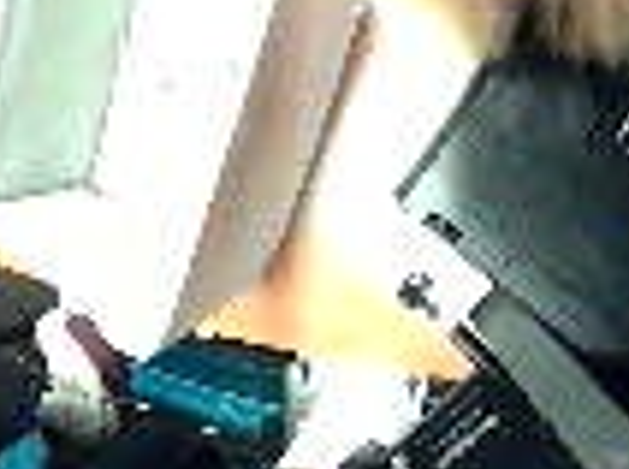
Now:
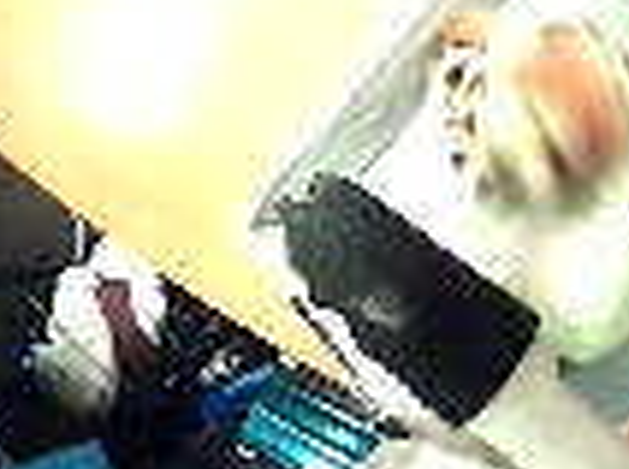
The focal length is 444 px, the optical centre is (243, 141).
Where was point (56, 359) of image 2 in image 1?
[59, 402]
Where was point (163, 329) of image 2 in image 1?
hidden
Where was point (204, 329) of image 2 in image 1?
hidden
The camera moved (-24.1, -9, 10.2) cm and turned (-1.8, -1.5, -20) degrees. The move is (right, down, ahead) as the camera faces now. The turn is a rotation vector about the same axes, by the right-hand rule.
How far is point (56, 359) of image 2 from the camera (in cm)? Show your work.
Match in image 1: (59, 402)
Lens distortion: too large to triangulate
Depth by eye: about 115.3 cm
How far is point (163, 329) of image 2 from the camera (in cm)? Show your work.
Match in image 1: hidden, so can't triangulate
Depth by eye: about 110.4 cm
